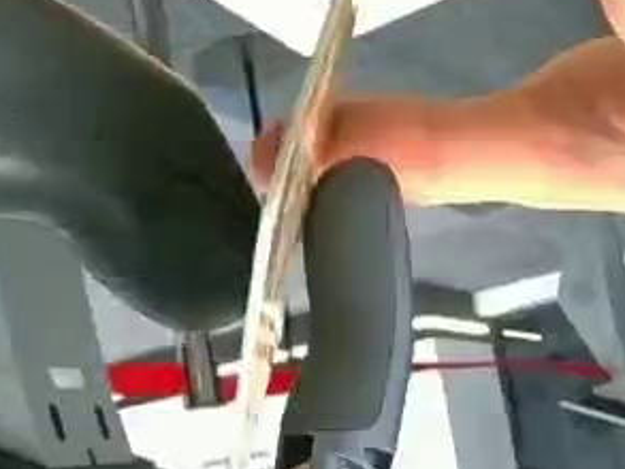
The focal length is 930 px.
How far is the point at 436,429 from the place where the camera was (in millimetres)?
5111

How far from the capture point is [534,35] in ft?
8.826

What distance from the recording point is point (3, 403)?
1.156 metres

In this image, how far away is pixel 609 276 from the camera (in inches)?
146.76

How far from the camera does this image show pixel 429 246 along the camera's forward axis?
4.567m

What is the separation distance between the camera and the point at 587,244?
12.530 feet

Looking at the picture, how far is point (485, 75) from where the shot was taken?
9.523 feet

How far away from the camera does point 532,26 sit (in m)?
2.631
